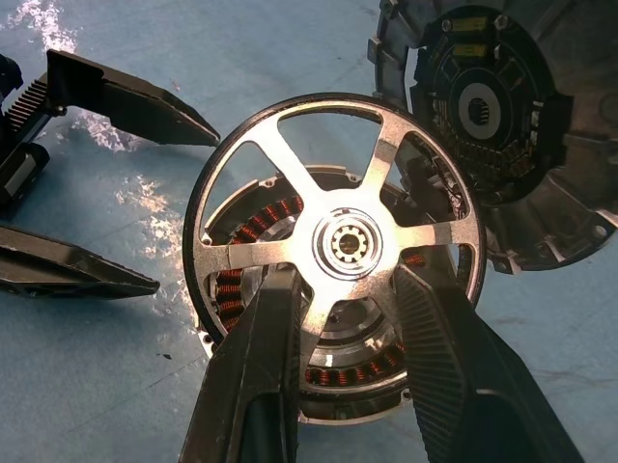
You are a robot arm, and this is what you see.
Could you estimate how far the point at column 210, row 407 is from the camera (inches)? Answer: 2.3 in
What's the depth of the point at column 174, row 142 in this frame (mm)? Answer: 183 mm
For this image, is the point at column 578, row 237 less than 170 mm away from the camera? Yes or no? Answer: yes
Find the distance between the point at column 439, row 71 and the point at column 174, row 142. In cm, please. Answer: 12.4 cm
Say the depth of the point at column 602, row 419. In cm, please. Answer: 15.2 cm
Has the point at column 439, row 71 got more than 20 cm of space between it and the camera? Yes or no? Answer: no
